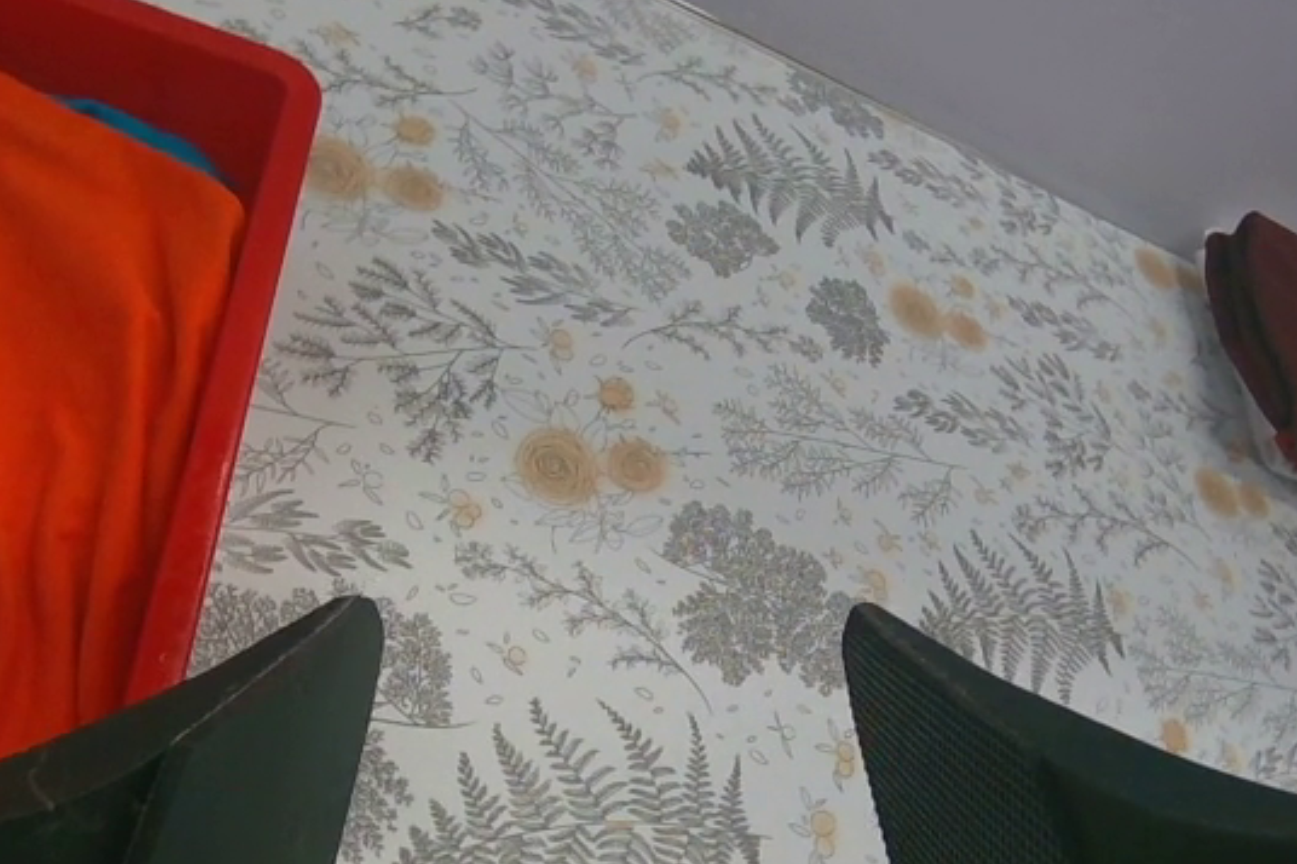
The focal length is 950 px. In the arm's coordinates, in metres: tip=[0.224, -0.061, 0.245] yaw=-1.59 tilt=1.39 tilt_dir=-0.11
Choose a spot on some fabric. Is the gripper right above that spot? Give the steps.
Fabric: pixel (81, 102)
Going straight down, the gripper lands at: (326, 838)
Gap right in the image ≈ -0.142 m
Gap up in the image ≈ 0.258 m
Image right, in the arm's axes = (cos(yaw), sin(yaw)) = (cos(-1.59), sin(-1.59)) = (-0.019, -1.000)
Image up, in the arm's axes = (-sin(yaw), cos(yaw)) = (1.000, -0.019)
Move = gap right × image right + gap up × image up = -0.142 × (-0.019, -1.000) + 0.258 × (1.000, -0.019) = (0.261, 0.137) m
Goal = tip + move = (0.224, -0.061) + (0.261, 0.137) = (0.485, 0.076) m
Length of the move = √(0.261² + 0.137²) = 0.295 m
Lined up (within 0.02 m)? 0.295 ≥ 0.02, so no
